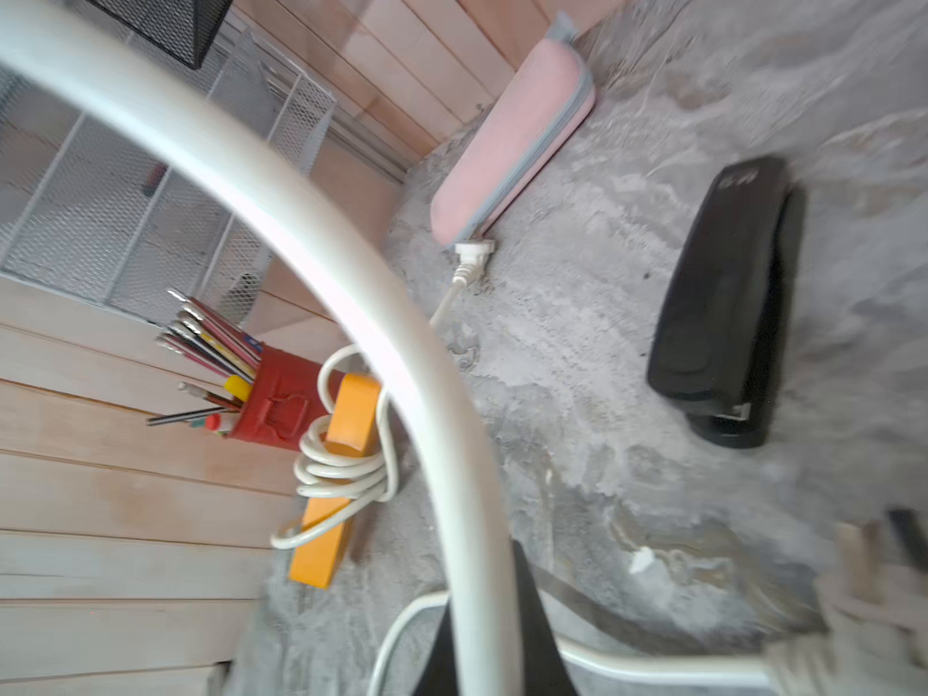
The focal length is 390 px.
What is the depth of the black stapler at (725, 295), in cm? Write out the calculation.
Real span ~ 4.6 cm
Edge pixels: (669, 284), (790, 309)
Span in pixels = sqrt((790 - 669)**2 + (309 - 284)**2) = 124 px
Depth = focal length * real span / span in pixels = 390 * 4.6 / 124 = 14.5 cm
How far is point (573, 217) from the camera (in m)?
0.28
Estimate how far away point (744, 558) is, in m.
0.14
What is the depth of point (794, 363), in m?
0.15
